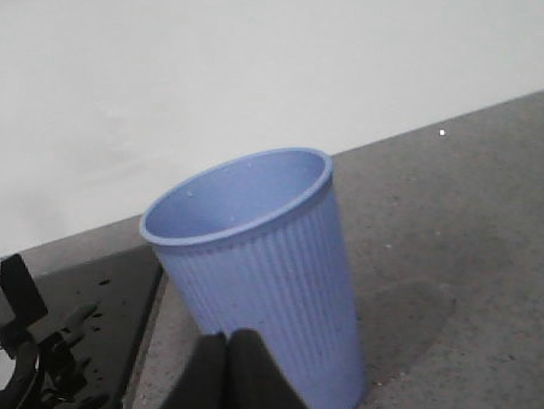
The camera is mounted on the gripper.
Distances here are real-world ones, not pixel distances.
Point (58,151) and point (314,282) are 40 centimetres apart.
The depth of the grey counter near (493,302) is 32 centimetres.
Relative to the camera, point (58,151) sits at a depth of 55 centimetres.
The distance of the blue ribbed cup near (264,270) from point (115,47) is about 37 centimetres.
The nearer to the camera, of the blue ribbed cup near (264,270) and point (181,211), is the blue ribbed cup near (264,270).
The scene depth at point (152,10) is 51 centimetres.
